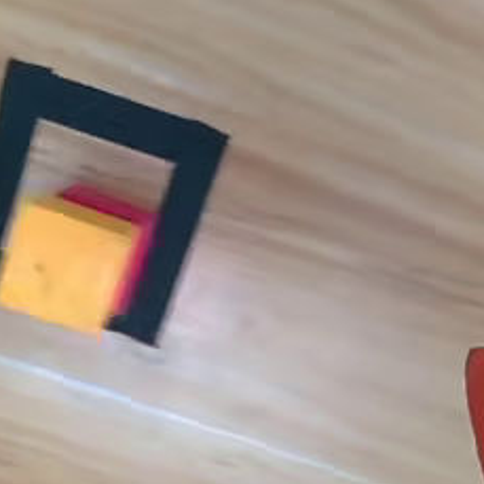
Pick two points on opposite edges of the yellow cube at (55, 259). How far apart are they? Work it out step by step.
Real span: about 4.5 cm
Edges: (10, 244), (125, 284)
Span in the image = sqrt((125 - 10)^2 + (284 - 244)^2) = 122 px
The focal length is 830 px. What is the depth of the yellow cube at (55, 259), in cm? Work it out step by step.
Distance from the camera = focal length * real span / span in the image = 830 * 4.5 / 122 = 30.6 cm
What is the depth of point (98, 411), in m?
0.394
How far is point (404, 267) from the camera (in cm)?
37.3
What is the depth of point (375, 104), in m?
0.357
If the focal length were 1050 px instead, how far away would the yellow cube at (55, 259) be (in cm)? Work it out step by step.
Distance from the camera = focal length * real span / span in the image = 1050 * 4.5 / 122 = 38.7 cm
